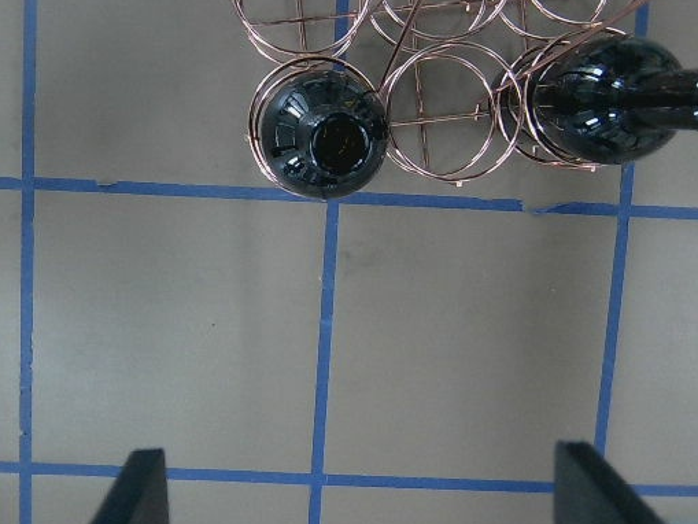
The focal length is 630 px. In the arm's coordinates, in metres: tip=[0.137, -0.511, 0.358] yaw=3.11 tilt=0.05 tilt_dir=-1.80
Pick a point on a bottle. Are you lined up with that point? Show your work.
Bottle: at (617, 95)
Where the gripper would land: (321, 276)
Gap right in the picture ~ 0.149 m
Gap up in the picture ~ 0.116 m
Picture right, in the arm's axes = (cos(yaw), sin(yaw)) = (cos(3.11), sin(3.11)) = (-1.000, 0.032)
Picture up, in the arm's axes = (-sin(yaw), cos(yaw)) = (-0.032, -1.000)
Move = gap right * picture right + gap up * picture up = 0.149 * (-1.000, 0.032) + 0.116 * (-0.032, -1.000) = (-0.153, -0.111) m
New position = tip + move = (0.137, -0.511) + (-0.153, -0.111) = (-0.016, -0.622) m
Distance to move = sqrt((-0.153)**2 + (-0.111)**2) = 0.189 m
Lined up (within 0.02 m)? 0.189 >= 0.02, so no
